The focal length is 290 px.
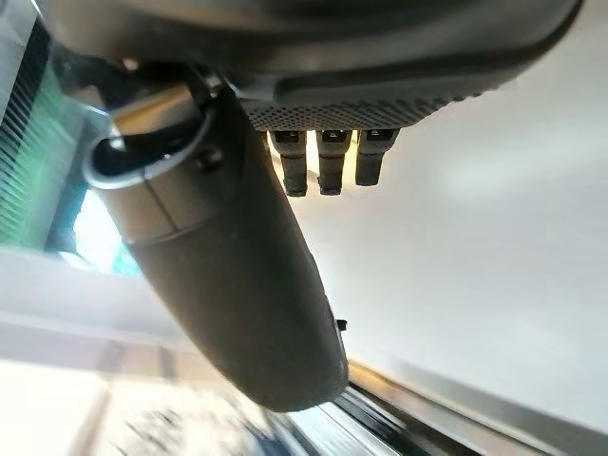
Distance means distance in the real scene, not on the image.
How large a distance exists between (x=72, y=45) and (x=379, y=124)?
6.3cm

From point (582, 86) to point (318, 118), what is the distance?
0.23 m

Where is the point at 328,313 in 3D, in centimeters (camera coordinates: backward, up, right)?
(-8.8, -2.3, 0.8)

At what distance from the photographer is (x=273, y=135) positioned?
0.368 ft

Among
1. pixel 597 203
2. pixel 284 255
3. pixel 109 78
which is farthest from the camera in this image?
pixel 597 203

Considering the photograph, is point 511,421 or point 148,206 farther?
point 511,421

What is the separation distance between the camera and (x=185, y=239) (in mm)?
56

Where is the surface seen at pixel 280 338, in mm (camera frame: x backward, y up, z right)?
(-75, -26, -6)

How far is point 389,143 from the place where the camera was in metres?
0.12

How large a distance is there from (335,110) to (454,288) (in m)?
0.24

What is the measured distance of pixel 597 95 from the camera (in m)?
0.18

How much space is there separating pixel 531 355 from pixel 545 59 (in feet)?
0.70

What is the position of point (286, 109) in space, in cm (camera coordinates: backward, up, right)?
(-6.5, 2.9, -0.4)

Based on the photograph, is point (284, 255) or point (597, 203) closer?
point (284, 255)

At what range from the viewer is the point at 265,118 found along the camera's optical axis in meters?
0.07

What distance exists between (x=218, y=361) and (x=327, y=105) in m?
0.07

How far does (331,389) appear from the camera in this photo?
95 mm

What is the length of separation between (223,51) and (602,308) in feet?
0.76

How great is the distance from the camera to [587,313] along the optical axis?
6.69 inches

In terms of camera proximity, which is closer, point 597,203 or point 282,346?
point 282,346

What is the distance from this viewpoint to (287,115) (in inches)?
2.73

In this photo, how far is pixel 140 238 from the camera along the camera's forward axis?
5.7 cm

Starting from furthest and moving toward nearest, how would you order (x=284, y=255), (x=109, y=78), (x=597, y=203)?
(x=597, y=203) > (x=284, y=255) > (x=109, y=78)
